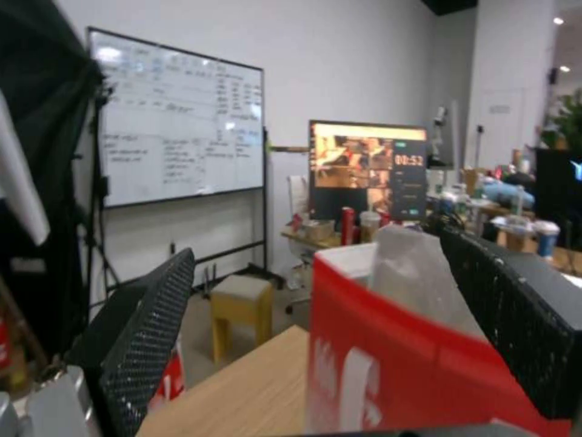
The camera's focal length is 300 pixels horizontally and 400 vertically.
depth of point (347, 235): 140 centimetres
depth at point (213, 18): 245 centimetres
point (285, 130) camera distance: 314 centimetres
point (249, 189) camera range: 282 centimetres
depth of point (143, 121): 207 centimetres
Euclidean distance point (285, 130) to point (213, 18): 106 centimetres
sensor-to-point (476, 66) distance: 465 centimetres
